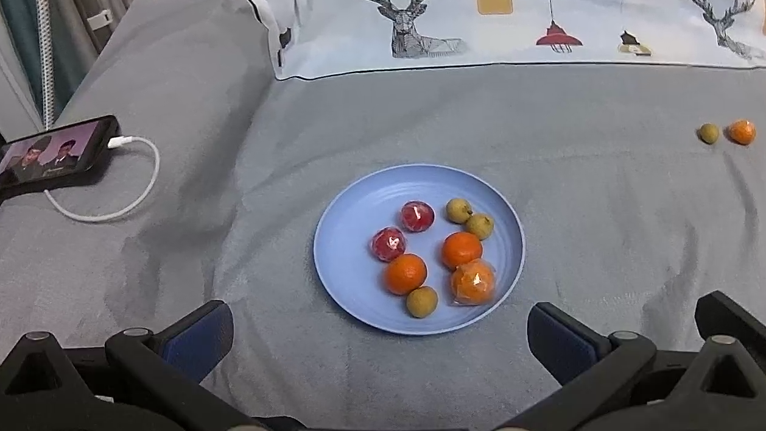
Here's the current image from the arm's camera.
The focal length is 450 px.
Question: If you ran np.flipud on the photo, which side would the phone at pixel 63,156 appear on, left or right?
Answer: left

Question: To move the orange at pixel 404,274 onto the spot of the phone by the shortest path, which way does it go in the image, right or left?
Answer: left

